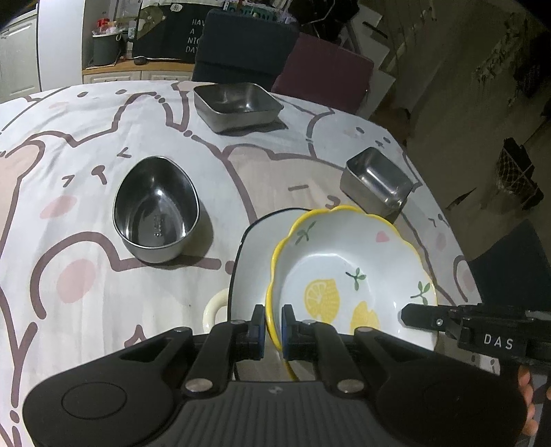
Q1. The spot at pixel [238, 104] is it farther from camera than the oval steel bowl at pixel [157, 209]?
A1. Yes

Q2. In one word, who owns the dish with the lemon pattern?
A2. Unknown

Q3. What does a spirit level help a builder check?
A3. It helps a builder check whether a surface is perfectly horizontal or vertical.

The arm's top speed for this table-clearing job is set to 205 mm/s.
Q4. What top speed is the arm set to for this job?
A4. The arm's top speed is set to 205 mm/s.

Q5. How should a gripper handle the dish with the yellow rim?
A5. It should hold the rim gently but securely and keep the dish level, so that it doesn't slip or chip.

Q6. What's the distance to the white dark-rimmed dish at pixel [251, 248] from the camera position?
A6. 188mm

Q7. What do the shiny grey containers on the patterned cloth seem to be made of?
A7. They seem to be made of metal, probably steel.

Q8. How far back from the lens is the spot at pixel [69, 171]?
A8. 244mm

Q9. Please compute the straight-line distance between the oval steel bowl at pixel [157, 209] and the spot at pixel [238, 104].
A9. 285mm

